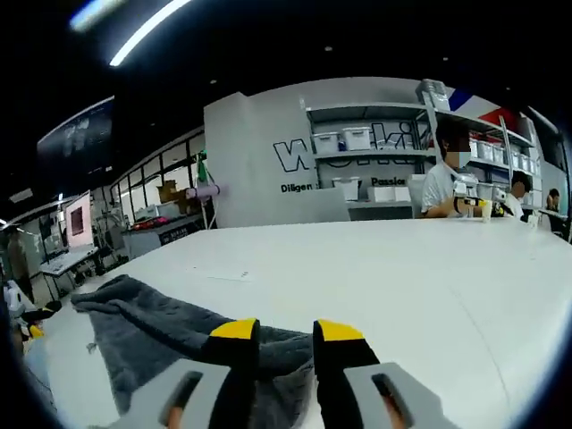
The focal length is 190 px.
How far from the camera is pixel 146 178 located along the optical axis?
406.1 centimetres

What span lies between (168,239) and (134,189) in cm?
401.7

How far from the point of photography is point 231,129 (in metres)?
2.459

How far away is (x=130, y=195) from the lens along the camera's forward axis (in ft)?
14.050

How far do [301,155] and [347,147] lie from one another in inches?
34.77

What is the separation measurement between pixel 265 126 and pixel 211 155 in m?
0.954

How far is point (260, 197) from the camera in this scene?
2798 mm

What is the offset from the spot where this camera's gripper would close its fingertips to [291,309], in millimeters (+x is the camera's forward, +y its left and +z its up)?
(199, 4, -90)

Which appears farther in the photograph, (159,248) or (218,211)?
(218,211)

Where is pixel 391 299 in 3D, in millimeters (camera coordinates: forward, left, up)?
(299, -193, -129)

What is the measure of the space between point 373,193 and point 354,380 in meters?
2.174

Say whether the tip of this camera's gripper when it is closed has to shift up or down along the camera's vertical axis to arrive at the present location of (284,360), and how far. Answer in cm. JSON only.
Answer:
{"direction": "down", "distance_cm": 8.7}

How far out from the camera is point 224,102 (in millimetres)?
2345

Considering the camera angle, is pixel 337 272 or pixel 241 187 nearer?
pixel 337 272

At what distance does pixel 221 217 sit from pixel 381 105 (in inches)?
107.23

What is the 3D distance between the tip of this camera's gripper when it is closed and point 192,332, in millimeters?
200

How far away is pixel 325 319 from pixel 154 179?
536.0 centimetres

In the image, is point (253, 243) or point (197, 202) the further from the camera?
point (197, 202)

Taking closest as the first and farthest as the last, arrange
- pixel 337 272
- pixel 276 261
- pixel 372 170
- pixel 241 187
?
1. pixel 337 272
2. pixel 276 261
3. pixel 372 170
4. pixel 241 187

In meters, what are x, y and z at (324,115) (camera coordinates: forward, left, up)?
(1.967, -0.454, 1.405)

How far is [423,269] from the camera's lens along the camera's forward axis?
367mm

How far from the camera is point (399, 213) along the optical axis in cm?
223.1

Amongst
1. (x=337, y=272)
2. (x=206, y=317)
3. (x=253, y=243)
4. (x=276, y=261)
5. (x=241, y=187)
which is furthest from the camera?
(x=241, y=187)

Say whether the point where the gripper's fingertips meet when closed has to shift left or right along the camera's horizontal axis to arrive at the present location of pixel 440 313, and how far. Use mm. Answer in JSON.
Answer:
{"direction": "right", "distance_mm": 247}

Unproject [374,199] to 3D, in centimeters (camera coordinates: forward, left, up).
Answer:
(191.8, -96.6, 34.4)

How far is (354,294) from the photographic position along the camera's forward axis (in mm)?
342

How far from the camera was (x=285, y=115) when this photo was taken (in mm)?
2400
